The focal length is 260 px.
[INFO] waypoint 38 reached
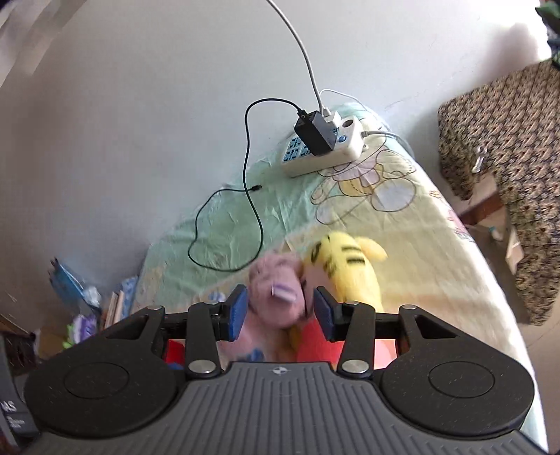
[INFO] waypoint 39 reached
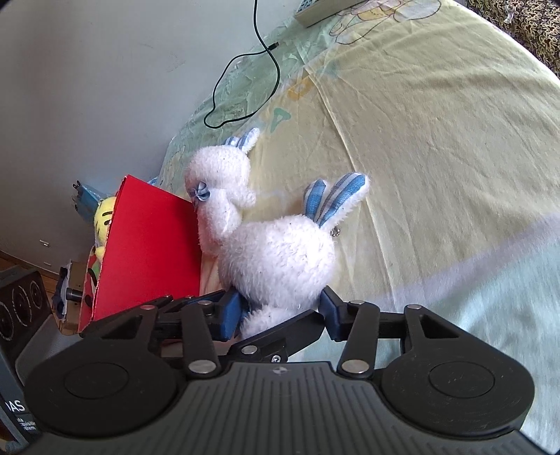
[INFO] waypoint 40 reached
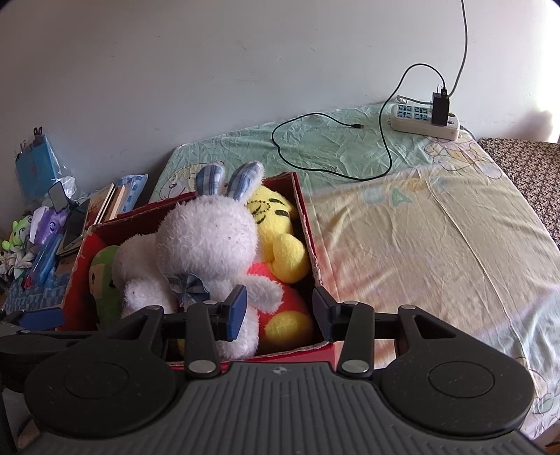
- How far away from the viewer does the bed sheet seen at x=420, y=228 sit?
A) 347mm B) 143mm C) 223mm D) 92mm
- A
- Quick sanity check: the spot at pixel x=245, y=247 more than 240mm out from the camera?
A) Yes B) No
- B
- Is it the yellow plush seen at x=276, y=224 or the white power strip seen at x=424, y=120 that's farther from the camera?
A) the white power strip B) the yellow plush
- A
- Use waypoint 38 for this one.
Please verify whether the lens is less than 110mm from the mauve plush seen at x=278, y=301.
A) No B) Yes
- A
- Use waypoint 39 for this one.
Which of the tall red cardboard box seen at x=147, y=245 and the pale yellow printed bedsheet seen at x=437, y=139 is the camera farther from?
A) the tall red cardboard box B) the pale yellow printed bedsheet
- A
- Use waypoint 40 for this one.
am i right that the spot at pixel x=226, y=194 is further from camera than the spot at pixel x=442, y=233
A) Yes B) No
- B
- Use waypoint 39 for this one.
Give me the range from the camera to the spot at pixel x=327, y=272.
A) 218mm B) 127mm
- B
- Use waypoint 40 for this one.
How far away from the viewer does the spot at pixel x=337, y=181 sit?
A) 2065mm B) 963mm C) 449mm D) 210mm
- C
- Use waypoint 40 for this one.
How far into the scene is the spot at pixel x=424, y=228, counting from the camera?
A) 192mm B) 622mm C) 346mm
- C
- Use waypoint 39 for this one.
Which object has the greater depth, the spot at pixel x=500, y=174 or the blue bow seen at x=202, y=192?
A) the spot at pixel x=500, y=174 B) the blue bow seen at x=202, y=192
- B
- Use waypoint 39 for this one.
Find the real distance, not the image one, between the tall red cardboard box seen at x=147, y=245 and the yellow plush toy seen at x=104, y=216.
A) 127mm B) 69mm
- B
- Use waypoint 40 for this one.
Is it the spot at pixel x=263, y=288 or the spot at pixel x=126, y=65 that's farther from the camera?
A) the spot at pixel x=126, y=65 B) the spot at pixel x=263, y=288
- A
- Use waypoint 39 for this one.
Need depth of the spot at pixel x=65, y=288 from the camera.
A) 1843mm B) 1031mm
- B
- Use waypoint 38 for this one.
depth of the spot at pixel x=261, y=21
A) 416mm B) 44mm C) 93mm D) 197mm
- A
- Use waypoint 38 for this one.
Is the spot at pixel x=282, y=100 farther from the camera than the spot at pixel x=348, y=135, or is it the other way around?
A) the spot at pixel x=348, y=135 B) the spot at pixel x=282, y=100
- B
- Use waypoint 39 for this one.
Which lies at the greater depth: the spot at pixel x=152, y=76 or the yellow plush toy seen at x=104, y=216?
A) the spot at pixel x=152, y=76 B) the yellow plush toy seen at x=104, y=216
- A
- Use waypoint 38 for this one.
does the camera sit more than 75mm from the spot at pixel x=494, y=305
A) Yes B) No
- A
